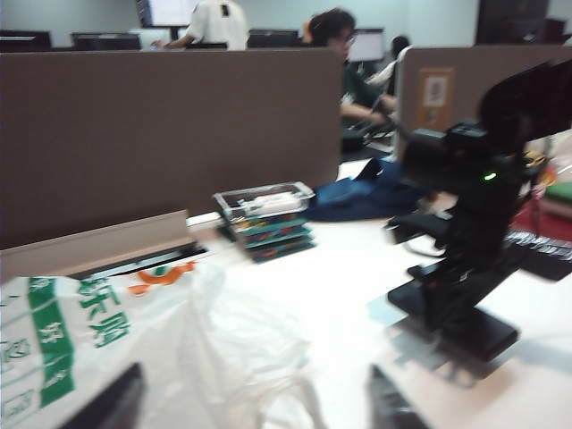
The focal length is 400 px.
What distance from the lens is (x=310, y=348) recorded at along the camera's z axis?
49.3cm

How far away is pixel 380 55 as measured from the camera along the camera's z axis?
5630 millimetres

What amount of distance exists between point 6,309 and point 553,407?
0.502 metres

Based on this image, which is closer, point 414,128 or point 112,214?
point 112,214

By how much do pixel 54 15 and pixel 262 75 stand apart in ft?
13.872

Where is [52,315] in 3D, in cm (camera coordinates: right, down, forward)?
(-18.5, 7.7, 31.2)

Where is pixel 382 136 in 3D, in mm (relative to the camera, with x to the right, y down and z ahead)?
(372, -331, 1692)

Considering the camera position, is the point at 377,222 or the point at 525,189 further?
the point at 377,222

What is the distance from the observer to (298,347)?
0.445 m

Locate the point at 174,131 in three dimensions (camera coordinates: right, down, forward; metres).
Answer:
(-0.225, -0.158, 0.768)

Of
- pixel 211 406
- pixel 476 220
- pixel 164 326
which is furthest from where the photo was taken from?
pixel 476 220

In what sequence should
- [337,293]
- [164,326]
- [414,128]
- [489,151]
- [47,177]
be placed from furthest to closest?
[414,128] > [47,177] > [337,293] > [489,151] > [164,326]

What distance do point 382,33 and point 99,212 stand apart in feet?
18.612

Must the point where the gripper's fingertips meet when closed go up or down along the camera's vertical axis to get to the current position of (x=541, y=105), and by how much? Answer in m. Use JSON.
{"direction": "up", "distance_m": 0.128}

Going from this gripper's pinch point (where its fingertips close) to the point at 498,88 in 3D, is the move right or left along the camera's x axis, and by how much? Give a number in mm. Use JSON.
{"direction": "right", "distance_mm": 185}

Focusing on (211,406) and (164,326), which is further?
(164,326)

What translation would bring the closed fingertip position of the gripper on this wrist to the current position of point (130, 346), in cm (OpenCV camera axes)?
(-10.2, 5.1, 18.3)

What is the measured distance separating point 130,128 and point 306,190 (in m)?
0.338

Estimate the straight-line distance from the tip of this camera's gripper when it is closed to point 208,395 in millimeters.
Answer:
184

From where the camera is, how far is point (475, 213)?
0.404 meters

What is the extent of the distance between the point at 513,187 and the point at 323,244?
0.421 m

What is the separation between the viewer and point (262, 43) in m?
4.050

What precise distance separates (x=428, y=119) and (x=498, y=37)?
5.202 feet

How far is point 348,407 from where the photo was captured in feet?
1.340

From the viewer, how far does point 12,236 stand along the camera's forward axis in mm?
679

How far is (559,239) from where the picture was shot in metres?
0.736

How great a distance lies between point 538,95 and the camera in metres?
0.332
